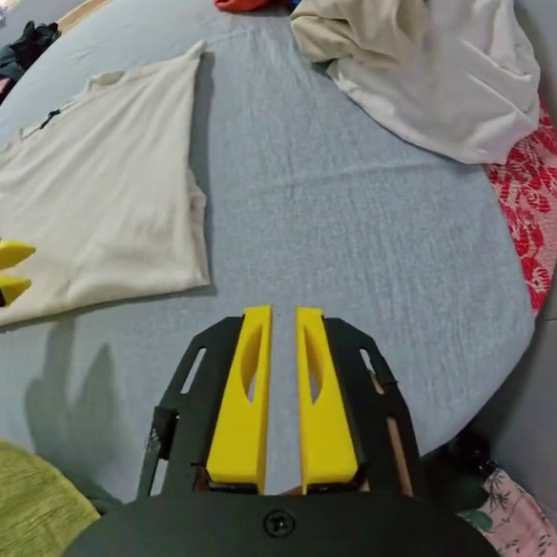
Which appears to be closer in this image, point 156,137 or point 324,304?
point 324,304

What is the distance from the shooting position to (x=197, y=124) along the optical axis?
0.36 metres

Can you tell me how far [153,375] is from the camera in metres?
0.29

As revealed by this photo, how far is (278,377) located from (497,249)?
31.9 cm

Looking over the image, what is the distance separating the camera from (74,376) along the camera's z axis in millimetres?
307

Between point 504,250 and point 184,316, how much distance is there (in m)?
0.41

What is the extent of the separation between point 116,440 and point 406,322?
1.327ft

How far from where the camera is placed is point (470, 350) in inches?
10.05

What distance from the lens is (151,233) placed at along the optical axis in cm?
31.0

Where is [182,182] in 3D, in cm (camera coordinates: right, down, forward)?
(-11.4, -11.7, 30.4)

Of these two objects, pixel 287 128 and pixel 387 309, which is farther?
pixel 287 128

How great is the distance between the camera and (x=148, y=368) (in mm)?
296

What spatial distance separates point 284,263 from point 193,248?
0.346ft

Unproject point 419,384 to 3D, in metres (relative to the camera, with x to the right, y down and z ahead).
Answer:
(0.158, 0.113, 0.255)

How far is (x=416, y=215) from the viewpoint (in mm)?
296

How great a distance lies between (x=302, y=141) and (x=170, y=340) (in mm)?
302

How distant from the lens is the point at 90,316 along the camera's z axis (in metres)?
0.32

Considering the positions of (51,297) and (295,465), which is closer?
(295,465)

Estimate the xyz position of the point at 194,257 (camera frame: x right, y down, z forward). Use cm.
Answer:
(-9.6, -2.5, 29.7)

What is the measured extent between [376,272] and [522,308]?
0.687 feet

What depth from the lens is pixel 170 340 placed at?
30.0 centimetres
